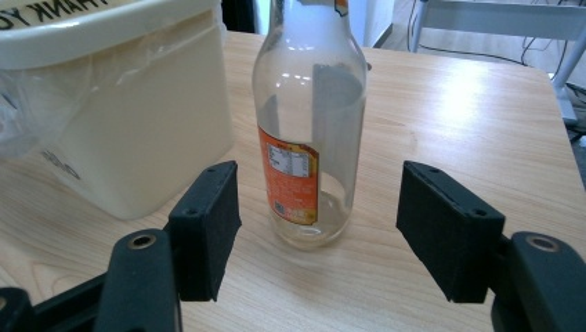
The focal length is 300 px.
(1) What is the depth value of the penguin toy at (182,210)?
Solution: I can't see the penguin toy here.
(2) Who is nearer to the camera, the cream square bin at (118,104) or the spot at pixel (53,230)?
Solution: The cream square bin at (118,104)
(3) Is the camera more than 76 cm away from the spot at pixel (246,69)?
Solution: No
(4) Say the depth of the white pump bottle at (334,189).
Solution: I'd need a view that shows the white pump bottle, and this one doesn't.
